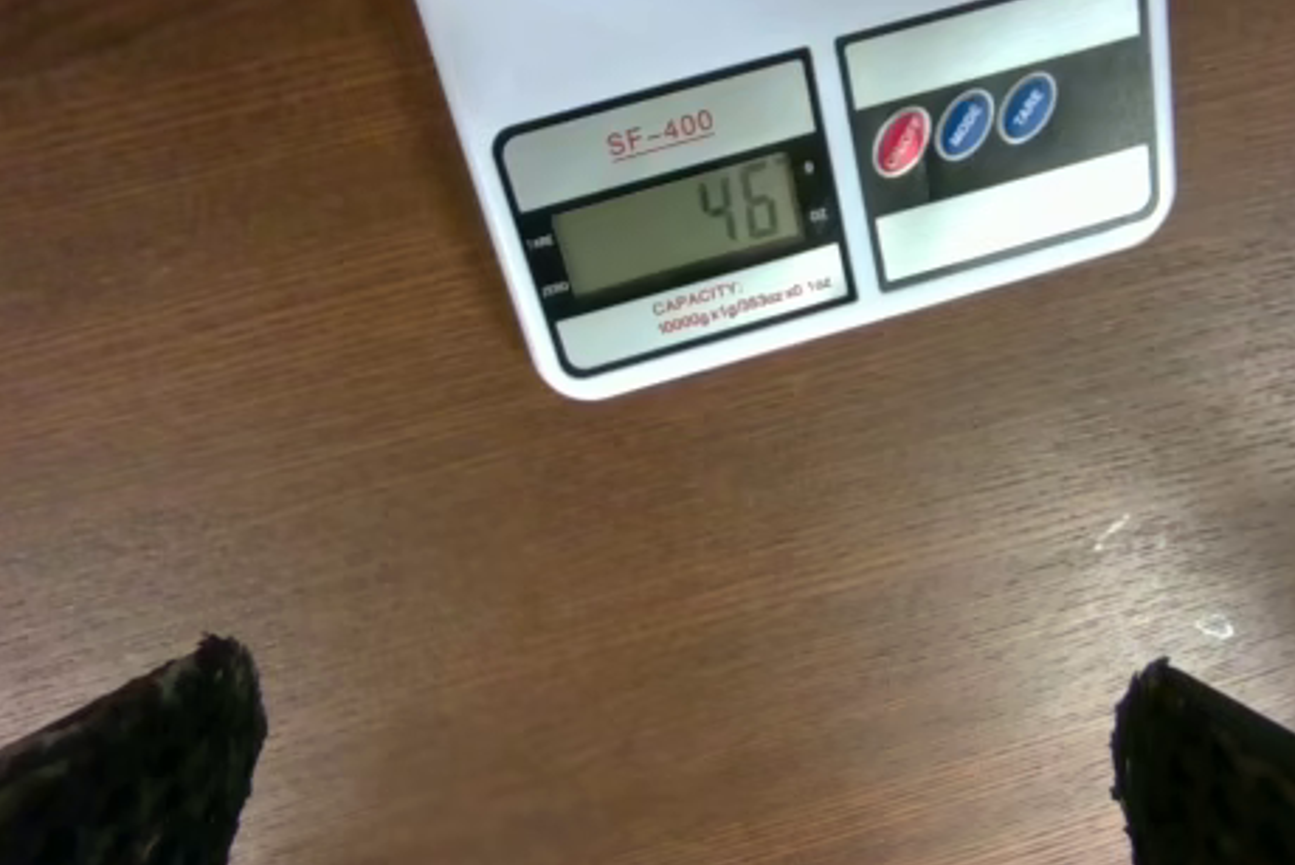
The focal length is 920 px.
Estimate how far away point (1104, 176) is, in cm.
20.5
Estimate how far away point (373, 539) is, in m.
0.223
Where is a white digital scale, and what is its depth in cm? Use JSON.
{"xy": [806, 83], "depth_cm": 19.0}
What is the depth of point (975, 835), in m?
0.261
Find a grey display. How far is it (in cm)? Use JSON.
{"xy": [719, 212], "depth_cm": 19.7}
